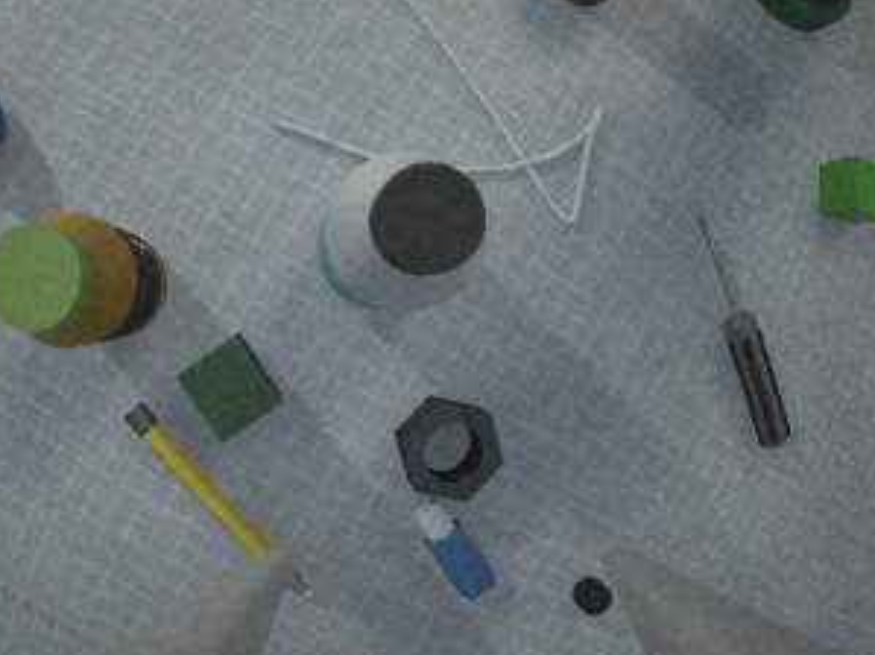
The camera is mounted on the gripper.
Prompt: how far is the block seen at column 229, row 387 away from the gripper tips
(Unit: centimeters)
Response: 13.3

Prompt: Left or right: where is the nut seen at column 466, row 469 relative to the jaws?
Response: right

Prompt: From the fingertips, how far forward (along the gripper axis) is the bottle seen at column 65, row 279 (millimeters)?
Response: 27

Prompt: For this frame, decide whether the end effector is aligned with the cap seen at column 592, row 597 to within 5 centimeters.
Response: no

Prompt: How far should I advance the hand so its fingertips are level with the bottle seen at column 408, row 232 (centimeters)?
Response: 4.0

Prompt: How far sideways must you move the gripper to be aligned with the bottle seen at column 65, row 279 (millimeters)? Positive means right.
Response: -101

